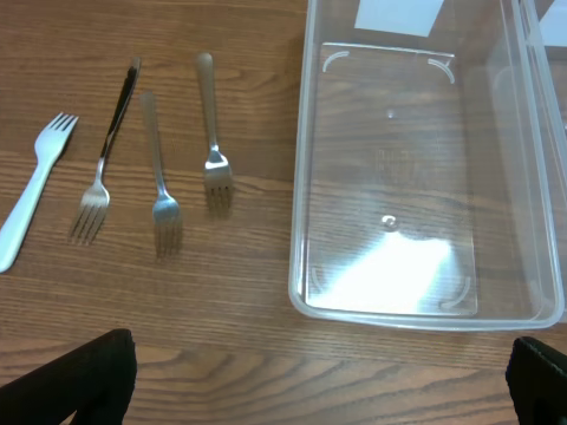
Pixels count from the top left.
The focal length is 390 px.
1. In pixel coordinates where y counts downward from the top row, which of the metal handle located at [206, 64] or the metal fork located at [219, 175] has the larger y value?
the metal fork
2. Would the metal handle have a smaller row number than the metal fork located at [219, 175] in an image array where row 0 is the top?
yes
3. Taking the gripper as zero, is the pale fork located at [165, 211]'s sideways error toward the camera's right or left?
left
